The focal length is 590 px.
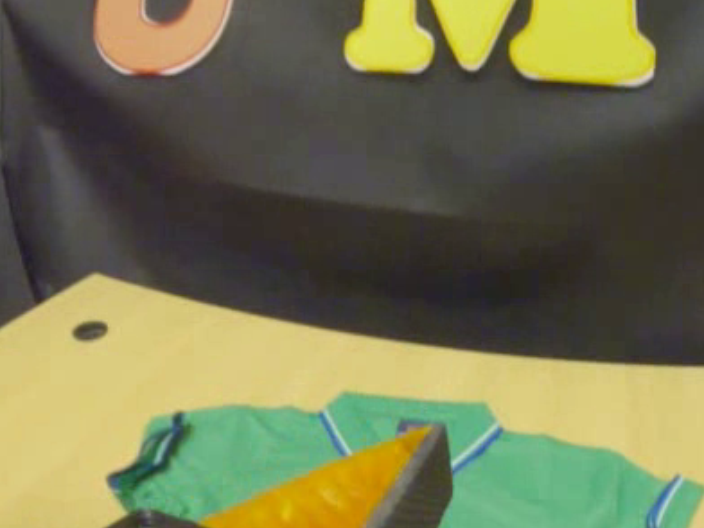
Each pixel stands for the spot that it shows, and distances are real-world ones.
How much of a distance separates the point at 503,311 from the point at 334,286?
23.3 cm

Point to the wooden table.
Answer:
(24, 403)

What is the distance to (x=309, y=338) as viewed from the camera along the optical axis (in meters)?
0.73

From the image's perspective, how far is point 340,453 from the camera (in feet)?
1.69

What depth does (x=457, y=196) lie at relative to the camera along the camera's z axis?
2.075ft

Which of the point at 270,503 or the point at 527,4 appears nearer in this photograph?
the point at 270,503

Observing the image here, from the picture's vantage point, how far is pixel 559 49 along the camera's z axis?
50.7 cm

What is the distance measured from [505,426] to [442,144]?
34.5 cm

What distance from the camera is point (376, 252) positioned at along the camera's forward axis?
725 millimetres

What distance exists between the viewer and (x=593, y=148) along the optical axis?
535mm

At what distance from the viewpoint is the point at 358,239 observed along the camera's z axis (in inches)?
28.59

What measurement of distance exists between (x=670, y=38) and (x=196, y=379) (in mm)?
657

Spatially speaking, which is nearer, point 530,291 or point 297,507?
point 297,507

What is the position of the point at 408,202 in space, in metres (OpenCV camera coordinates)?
(0.066, -0.081, 0.664)

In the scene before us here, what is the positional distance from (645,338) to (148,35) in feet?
2.69

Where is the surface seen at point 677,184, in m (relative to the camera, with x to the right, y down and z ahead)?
(0.333, -0.091, 0.516)

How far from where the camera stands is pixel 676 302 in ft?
1.92

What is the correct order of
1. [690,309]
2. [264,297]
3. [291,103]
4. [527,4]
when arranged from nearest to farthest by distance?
[527,4]
[690,309]
[291,103]
[264,297]
